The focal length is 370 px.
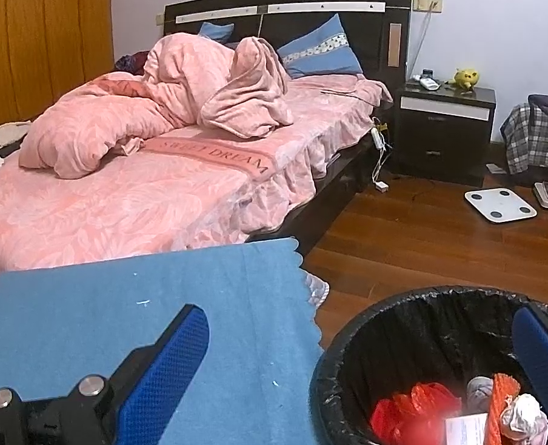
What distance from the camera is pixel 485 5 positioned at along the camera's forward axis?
5.052 feet

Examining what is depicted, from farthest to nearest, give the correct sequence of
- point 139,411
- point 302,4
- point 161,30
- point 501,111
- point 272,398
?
point 161,30
point 302,4
point 501,111
point 272,398
point 139,411

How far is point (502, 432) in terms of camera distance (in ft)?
1.063

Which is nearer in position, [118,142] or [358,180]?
[118,142]

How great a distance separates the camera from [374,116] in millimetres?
1754

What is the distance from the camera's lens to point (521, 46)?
1.537 m

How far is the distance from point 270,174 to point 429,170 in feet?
3.608

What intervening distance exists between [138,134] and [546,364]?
1.298m

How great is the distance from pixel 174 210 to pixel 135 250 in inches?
6.08

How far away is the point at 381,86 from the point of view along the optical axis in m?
1.863

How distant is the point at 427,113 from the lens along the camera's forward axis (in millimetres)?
1674

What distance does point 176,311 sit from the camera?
0.476m

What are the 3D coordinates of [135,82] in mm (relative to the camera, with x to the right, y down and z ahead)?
(-572, -531, 1336)

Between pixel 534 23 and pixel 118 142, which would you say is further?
pixel 534 23

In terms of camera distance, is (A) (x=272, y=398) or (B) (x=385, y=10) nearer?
(A) (x=272, y=398)

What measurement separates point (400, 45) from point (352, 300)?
1502 millimetres

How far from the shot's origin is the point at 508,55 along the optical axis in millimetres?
1596

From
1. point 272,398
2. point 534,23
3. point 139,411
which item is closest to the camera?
point 139,411

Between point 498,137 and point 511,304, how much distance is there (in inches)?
70.31

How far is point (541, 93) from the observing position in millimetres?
1583

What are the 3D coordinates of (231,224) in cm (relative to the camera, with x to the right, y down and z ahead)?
(-10.9, 0.6, 95.8)

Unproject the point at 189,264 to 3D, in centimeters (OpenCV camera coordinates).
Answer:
(-13.1, 6.3, 56.2)

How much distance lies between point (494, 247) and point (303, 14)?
1.754m
